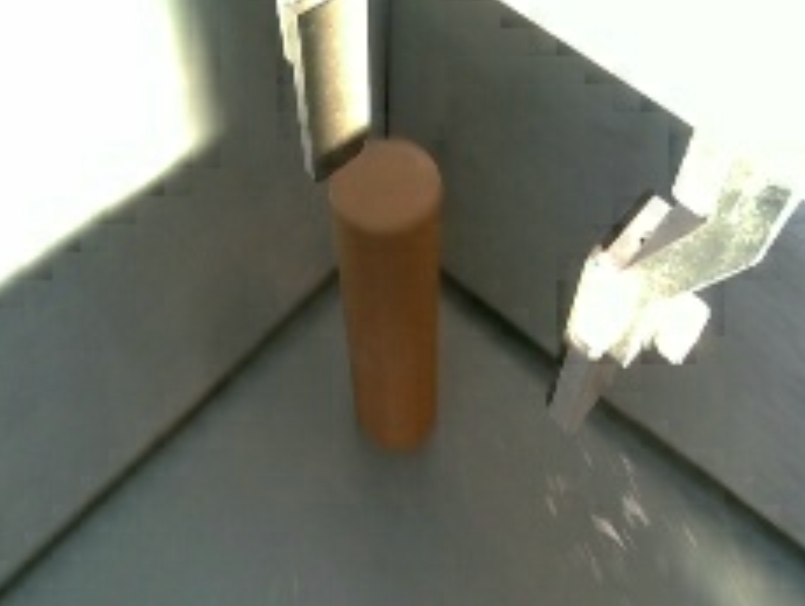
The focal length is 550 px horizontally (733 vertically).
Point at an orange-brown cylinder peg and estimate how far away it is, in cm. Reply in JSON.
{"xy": [386, 201], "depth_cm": 19.0}
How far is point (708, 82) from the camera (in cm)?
7.3
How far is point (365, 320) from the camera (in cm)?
21.1
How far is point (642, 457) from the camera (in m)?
0.254
